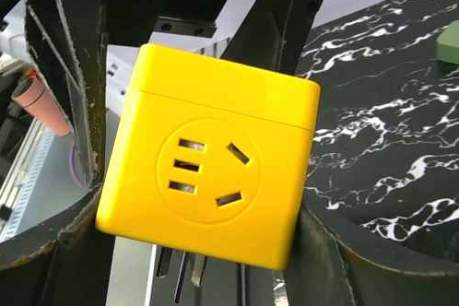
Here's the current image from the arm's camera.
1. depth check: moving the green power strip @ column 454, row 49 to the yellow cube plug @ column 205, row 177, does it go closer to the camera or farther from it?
closer
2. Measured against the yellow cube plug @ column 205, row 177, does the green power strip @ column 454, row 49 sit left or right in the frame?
right
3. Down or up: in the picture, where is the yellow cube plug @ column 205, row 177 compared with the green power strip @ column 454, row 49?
down
